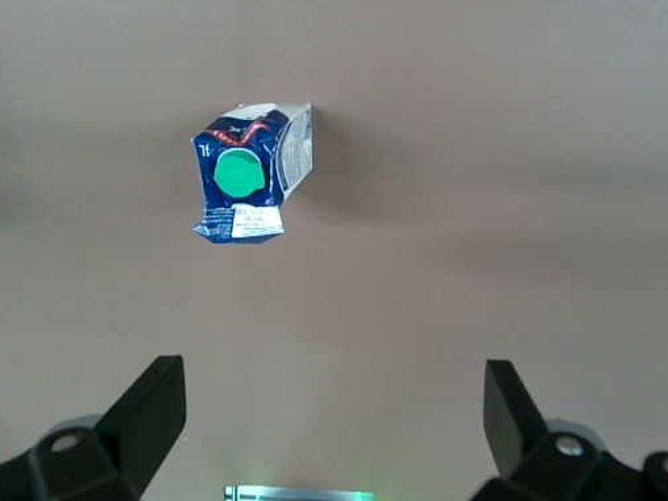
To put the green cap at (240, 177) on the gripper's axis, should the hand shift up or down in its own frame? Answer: up
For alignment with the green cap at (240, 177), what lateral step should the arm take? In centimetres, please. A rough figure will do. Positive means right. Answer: -8
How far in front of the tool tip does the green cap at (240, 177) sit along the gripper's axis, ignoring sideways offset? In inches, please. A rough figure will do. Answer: 8
